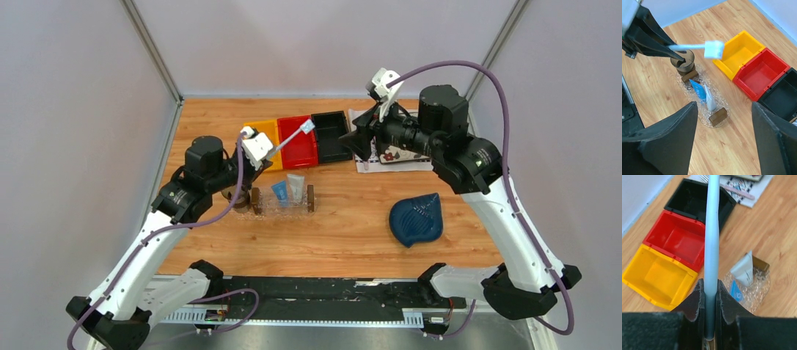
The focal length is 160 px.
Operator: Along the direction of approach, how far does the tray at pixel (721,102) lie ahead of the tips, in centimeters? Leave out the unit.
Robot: 25.0
